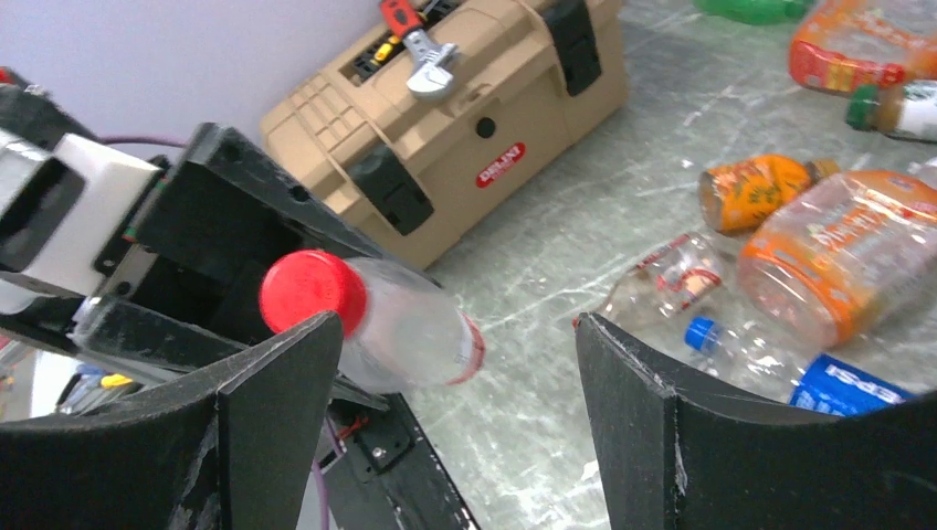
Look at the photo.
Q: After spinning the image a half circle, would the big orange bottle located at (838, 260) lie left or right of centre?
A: left
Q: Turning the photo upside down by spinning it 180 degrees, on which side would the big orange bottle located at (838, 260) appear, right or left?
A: left
